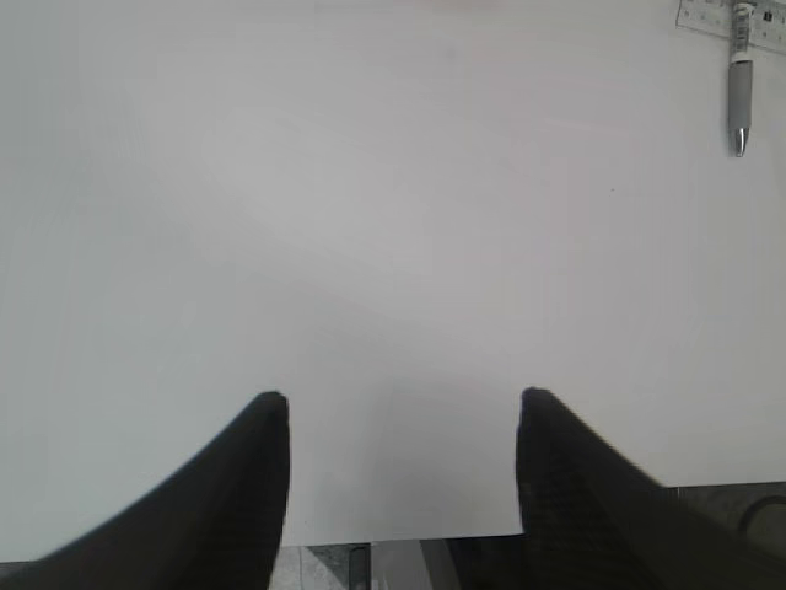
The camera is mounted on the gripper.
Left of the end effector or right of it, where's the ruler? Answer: right
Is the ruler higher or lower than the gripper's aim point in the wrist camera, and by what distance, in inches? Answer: up by 3.0 inches
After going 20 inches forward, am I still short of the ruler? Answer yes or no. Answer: no
